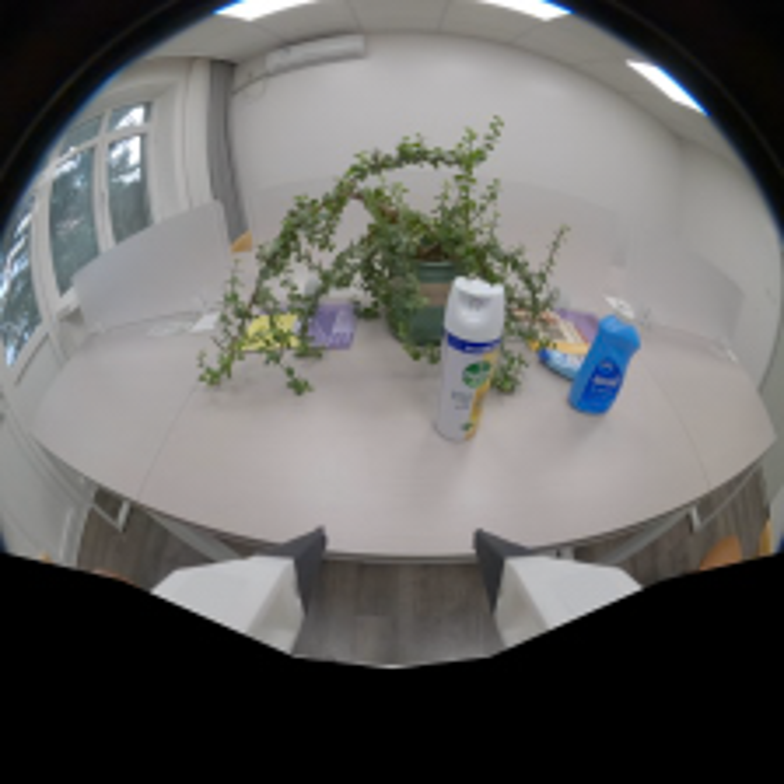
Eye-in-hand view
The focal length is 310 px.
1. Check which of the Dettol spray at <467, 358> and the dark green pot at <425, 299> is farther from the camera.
The dark green pot
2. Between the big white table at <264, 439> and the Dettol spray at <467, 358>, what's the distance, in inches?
Approx. 11.9 inches
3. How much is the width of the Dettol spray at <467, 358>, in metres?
Approx. 0.057 metres
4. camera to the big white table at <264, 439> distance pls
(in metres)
Approx. 0.415 metres
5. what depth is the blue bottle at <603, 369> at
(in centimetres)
Approx. 37.5 centimetres
